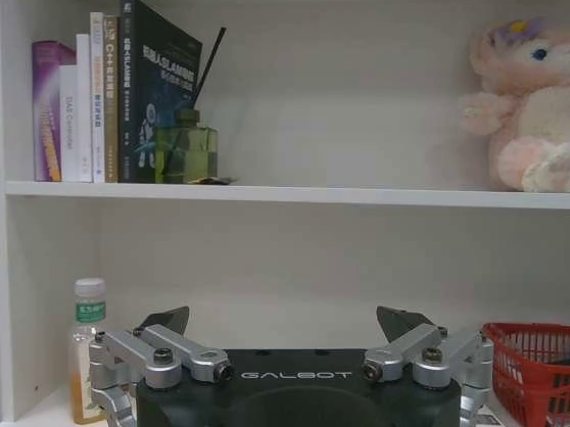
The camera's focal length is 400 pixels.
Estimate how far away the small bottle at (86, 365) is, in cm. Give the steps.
Real size ≈ 20.6 cm
Edge pixels: (86, 423), (88, 278)
Apparent size = √((88 − 86)² + (423 − 278)²) = 145 px
Distance from the camera = focal length × real size ÷ apparent size = 400 × 20.6 ÷ 145 = 56.8 cm
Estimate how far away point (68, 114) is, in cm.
58.2
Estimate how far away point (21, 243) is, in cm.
57.6
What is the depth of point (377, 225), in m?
0.721
